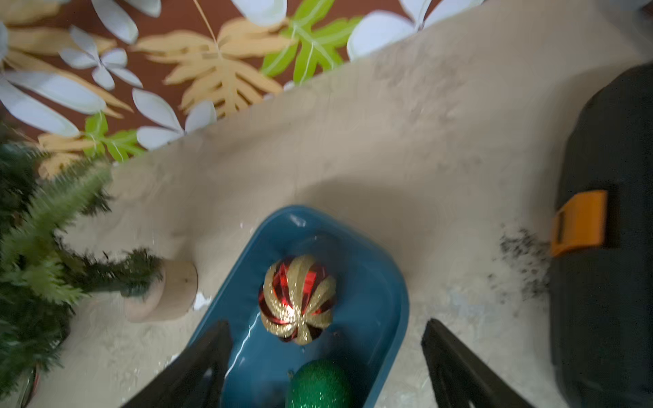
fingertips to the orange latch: 7.6 inches
